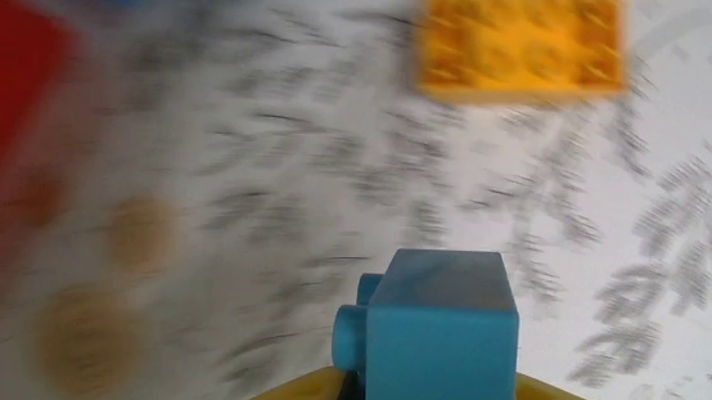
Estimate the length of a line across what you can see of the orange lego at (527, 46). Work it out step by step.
True span ≈ 6.3 cm
Edges: (419, 48), (622, 46)
Span in the image = √((622 - 419)² + (48 - 46)²) = 203 px
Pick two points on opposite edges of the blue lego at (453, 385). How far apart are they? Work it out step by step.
True span ≈ 1.8 cm
Edges: (364, 385), (514, 385)
Span in the image = 514 - 364 = 150 px
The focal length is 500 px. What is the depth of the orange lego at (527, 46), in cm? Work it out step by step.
Depth = focal length × true span / span in the image = 500 × 6.3 / 203 = 15.5 cm
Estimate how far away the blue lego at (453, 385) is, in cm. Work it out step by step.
Depth = focal length × true span / span in the image = 500 × 1.8 / 150 = 6.0 cm
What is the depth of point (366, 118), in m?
0.176
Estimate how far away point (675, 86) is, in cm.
17.3
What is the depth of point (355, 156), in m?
0.175
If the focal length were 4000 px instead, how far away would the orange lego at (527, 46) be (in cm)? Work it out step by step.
Depth = focal length × true span / span in the image = 4000 × 6.3 / 203 = 124.1 cm
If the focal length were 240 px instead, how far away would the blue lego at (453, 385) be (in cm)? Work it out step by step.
Depth = focal length × true span / span in the image = 240 × 1.8 / 150 = 2.9 cm
